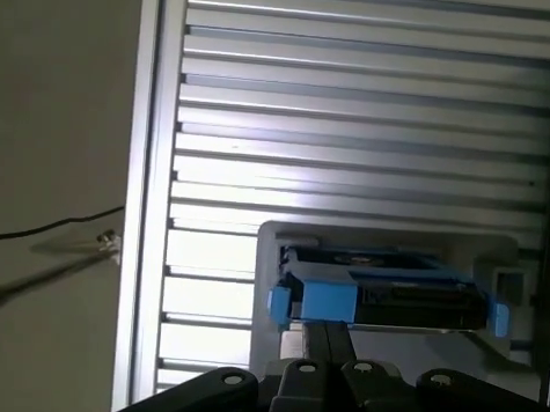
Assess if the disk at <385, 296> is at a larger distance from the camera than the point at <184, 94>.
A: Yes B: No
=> B
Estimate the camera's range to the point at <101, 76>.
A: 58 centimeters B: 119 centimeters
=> B
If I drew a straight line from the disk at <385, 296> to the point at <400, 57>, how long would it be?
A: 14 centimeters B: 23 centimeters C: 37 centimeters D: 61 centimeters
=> B
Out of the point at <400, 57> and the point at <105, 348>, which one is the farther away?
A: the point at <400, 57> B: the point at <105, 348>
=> B
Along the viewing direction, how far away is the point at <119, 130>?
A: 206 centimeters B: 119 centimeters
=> B
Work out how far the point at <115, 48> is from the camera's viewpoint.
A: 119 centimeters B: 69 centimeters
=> A
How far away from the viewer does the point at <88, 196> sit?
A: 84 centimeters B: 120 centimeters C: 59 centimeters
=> B
